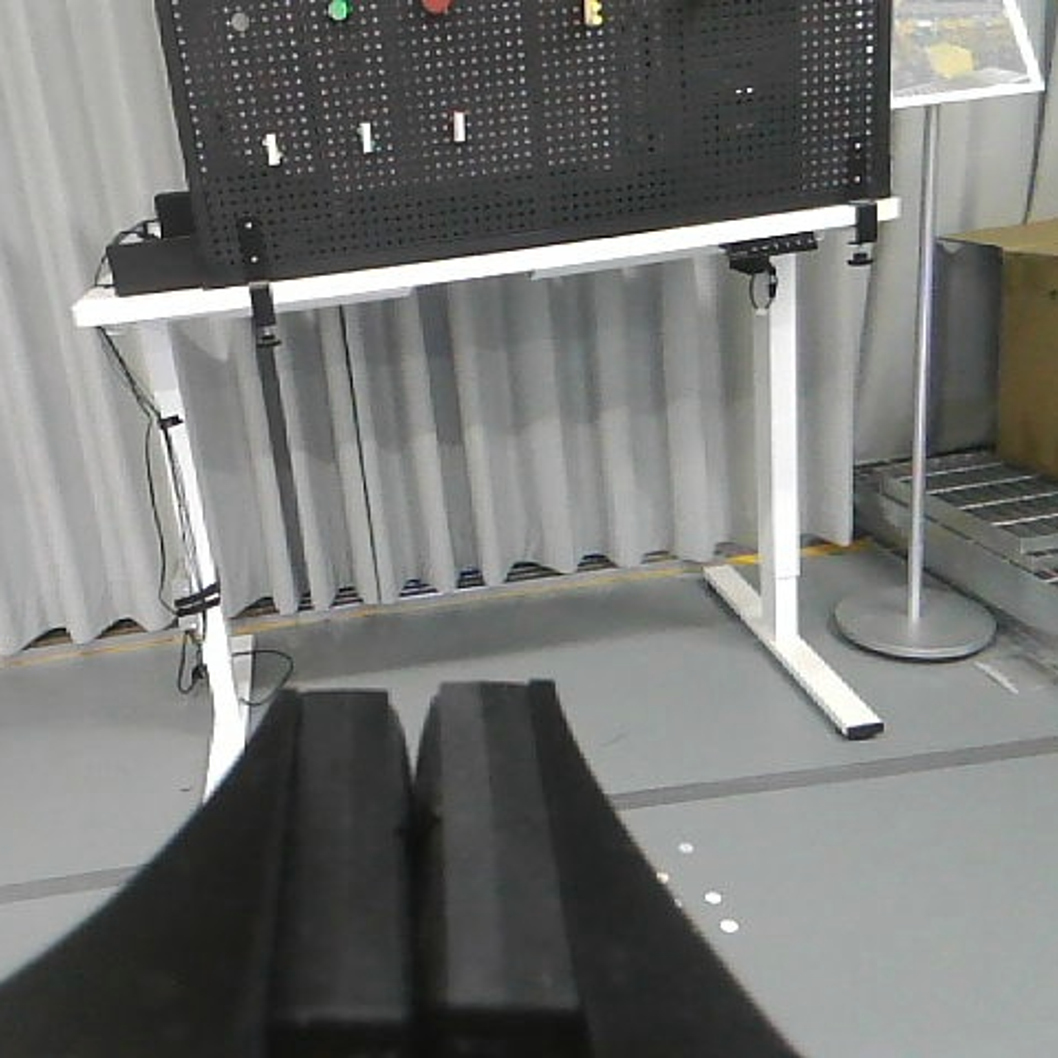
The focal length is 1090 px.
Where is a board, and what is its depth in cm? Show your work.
Location: (611, 133)
Edges: (181, 148), (889, 148)
Size in pixels = 889 − 181 = 708 px
Actual size ≈ 98.3 cm
Depth = focal length × actual size / size in pixels = 1090 × 98.3 / 708 = 151.3 cm
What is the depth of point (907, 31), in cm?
169.0
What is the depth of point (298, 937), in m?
0.082
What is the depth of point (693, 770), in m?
1.732
